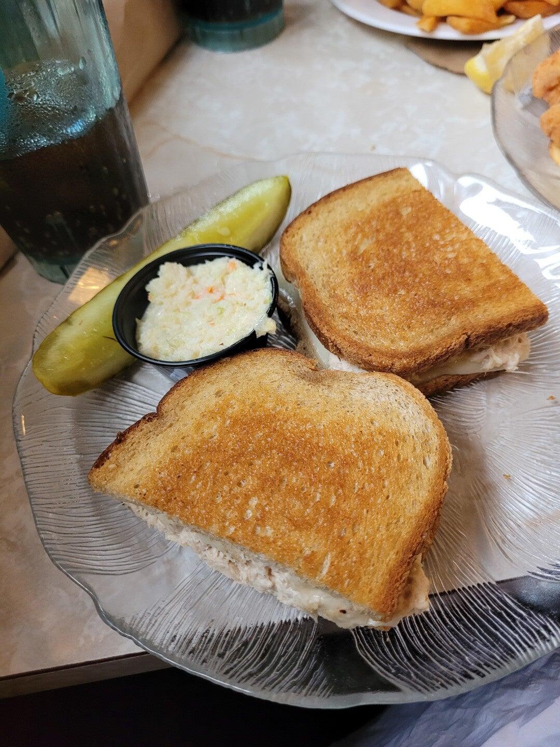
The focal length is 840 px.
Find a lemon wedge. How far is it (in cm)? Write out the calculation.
Pixel: (500, 54)
Opposite edges: (471, 80), (541, 18)
Size in the image = sqrt((541 - 471)^2 + (80 - 18)^2) = 94 px
Physical size ≈ 4.9 cm
Distance from the camera = focal length * physical size / size in the image = 840 * 4.9 / 94 = 43.8 cm
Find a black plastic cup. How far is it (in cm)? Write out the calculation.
Pixel: (140, 303)
Opposite edges: (113, 326), (273, 273)
Size in the image = sqrt((273 - 113)^2 + (326 - 273)^2) = 169 px
Physical size ≈ 6.9 cm
Distance from the camera = focal length * physical size / size in the image = 840 * 6.9 / 169 = 34.3 cm
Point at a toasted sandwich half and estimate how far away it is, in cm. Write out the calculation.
Pixel: (292, 482)
Opposite edges: (119, 434), (435, 527)
Size in the image = sqrt((435 - 119)^2 + (527 - 434)^2) = 329 px
Physical size ≈ 11.5 cm
Distance from the camera = focal length * physical size / size in the image = 840 * 11.5 / 329 = 29.4 cm
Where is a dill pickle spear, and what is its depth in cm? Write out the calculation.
Pixel: (93, 320)
Opposite edges: (40, 380), (286, 178)
Size in the image = sqrt((286 - 40)^2 + (380 - 178)^2) = 318 px
Physical size ≈ 12.9 cm
Distance from the camera = focal length * physical size / size in the image = 840 * 12.9 / 318 = 34.1 cm
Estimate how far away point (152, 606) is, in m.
0.287
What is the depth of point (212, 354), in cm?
32.3
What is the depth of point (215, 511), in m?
0.287
